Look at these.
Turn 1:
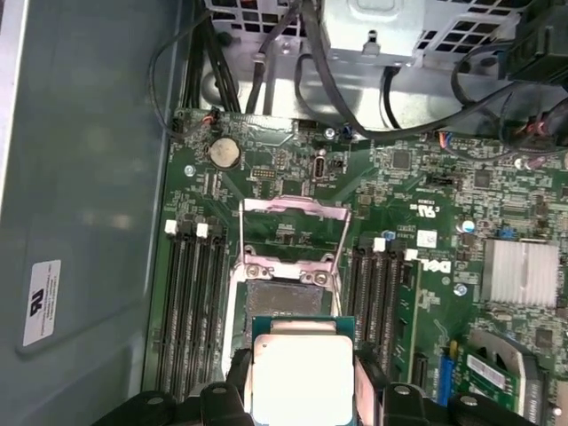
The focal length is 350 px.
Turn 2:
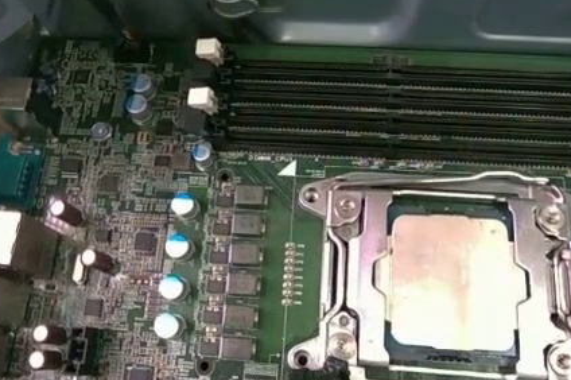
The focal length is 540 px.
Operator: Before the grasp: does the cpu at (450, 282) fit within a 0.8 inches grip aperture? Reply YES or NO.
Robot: NO
